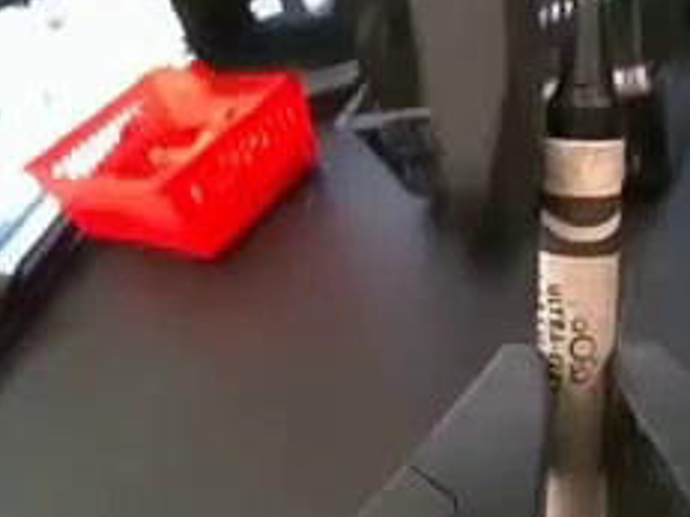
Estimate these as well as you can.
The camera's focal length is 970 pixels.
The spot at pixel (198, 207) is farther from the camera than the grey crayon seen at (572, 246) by 39.7 cm.
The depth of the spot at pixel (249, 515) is 35.0 cm.
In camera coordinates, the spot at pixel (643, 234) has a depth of 37.6 cm.
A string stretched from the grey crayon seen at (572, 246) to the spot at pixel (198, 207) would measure 40.9 cm.
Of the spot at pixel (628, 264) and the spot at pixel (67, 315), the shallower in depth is the spot at pixel (628, 264).
